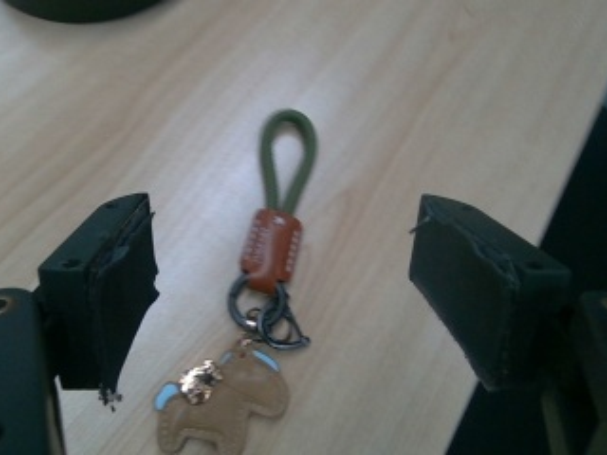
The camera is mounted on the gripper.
Can the hand, opened 5 cm, get around the brown leather tag at (275, 230)?

Yes

Length of the brown leather tag at (275, 230) (longest side)? Report lengths in centimetres. Leave out the unit.

4.0

What's the depth of the keychain in this frame? Report lengths in centimetres. Leave out the unit.

18.1

